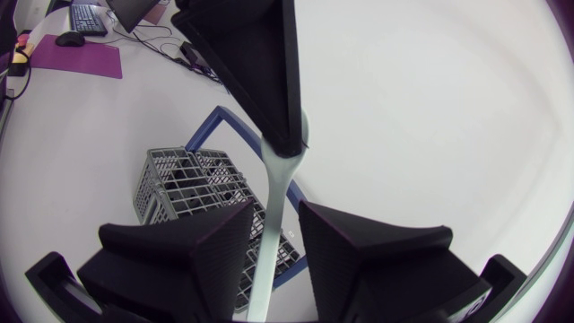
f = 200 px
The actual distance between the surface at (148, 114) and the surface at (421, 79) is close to 87 centimeters.
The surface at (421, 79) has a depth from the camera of 57 centimeters.
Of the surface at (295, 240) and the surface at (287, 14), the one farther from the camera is the surface at (295, 240).
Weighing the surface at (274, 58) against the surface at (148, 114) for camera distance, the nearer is the surface at (274, 58).
